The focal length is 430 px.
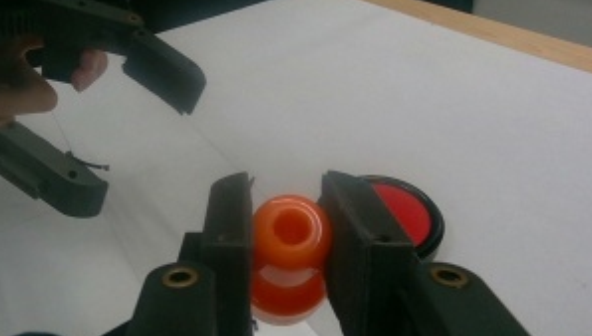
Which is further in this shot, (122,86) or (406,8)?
(406,8)

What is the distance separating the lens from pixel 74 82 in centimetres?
20.3

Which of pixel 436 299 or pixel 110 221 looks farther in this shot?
pixel 110 221

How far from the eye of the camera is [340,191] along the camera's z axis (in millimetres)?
89

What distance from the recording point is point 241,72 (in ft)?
1.353

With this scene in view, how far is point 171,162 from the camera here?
30.7 centimetres

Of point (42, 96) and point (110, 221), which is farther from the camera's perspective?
point (110, 221)

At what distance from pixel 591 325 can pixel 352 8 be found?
42.0cm

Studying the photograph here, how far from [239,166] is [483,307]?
249mm

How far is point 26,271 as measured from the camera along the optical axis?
0.230 m

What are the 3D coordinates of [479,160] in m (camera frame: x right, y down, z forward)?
(0.120, -0.005, 0.300)

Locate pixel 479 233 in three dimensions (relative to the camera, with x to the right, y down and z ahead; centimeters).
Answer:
(10.0, 3.6, 24.8)

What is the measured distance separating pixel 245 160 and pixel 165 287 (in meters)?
0.248

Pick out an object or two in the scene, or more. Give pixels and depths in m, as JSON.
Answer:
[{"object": "small orange stamp", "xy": [289, 245], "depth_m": 0.087}]

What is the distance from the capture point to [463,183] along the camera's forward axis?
28.1cm

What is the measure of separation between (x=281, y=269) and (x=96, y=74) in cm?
17.0

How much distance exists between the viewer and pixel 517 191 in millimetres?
274

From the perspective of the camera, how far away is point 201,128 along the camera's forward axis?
1.115ft
